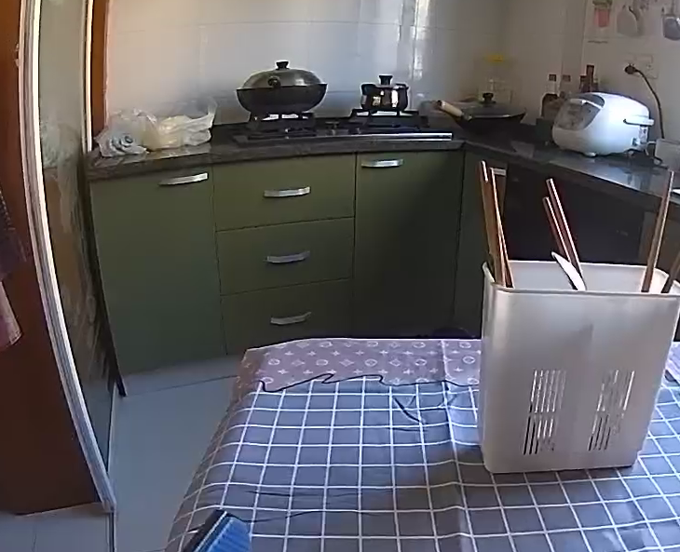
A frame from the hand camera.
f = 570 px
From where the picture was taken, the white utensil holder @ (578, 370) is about 0.379m away.
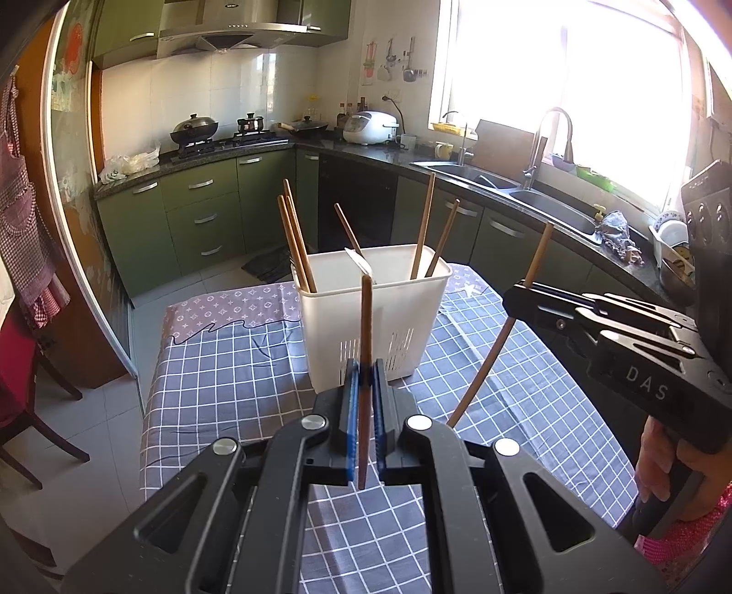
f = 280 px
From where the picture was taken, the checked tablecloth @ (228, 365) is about 0.342m away.
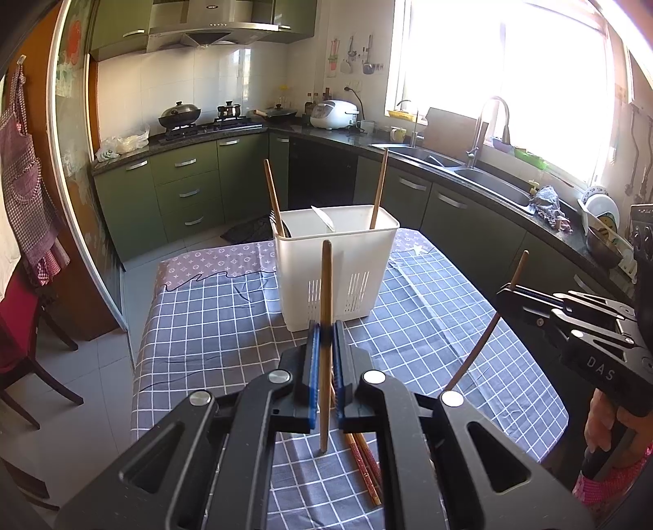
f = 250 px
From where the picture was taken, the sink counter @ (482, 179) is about 1.001m away.
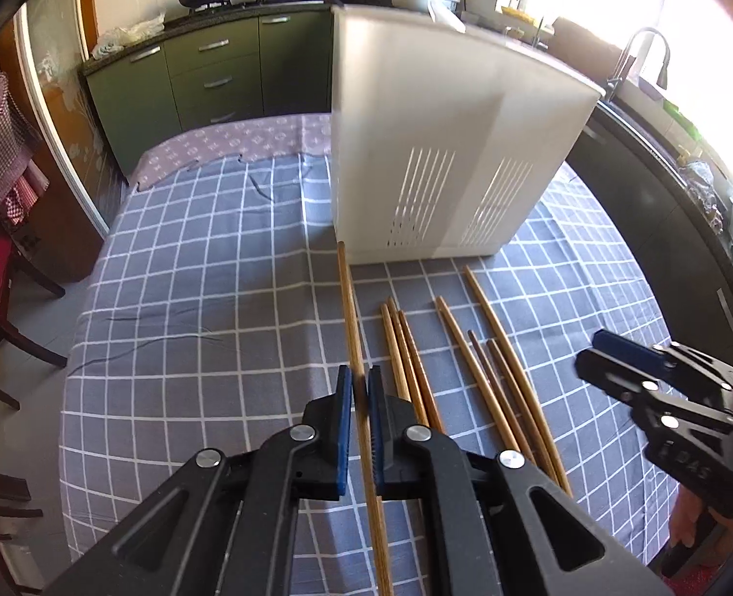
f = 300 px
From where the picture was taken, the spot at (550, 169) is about 0.146m away.
